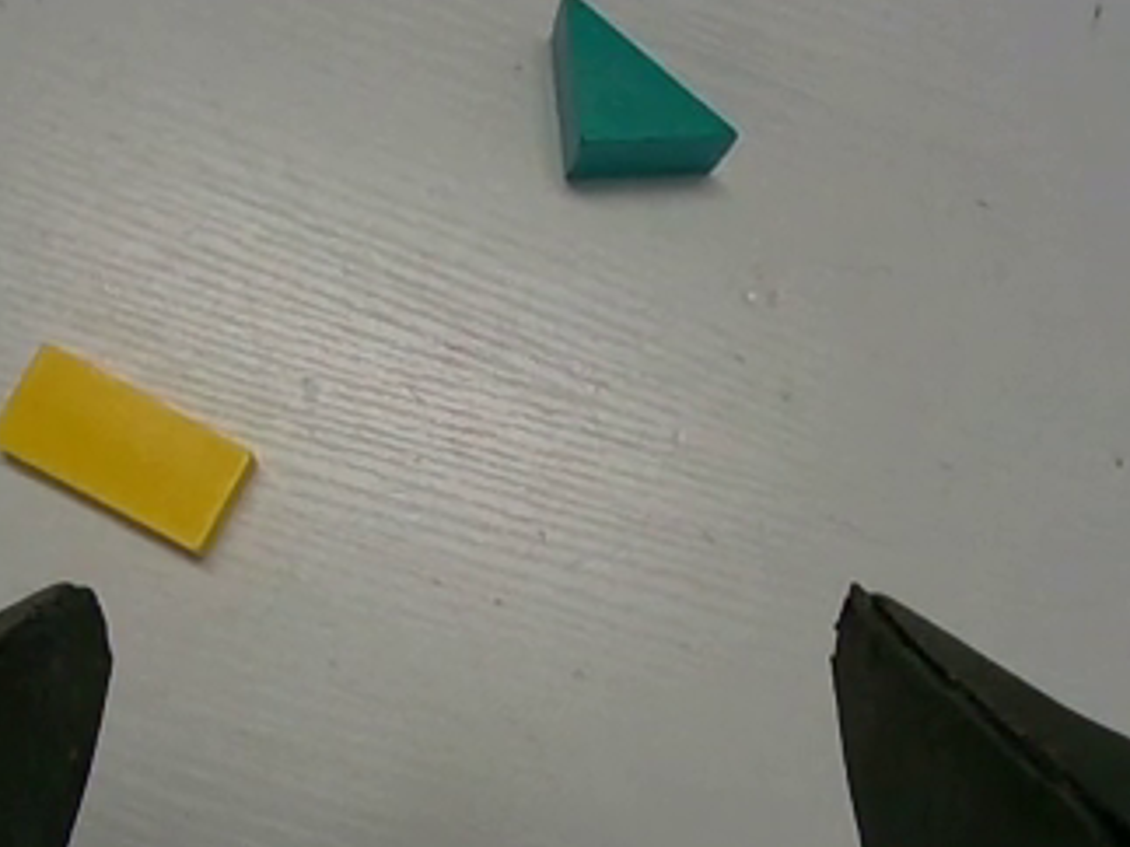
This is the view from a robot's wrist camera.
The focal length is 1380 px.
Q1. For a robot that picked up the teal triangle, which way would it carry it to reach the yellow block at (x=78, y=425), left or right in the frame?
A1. left

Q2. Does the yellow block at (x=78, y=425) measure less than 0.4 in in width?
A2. no

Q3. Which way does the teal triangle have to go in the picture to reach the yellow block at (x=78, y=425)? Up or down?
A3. down

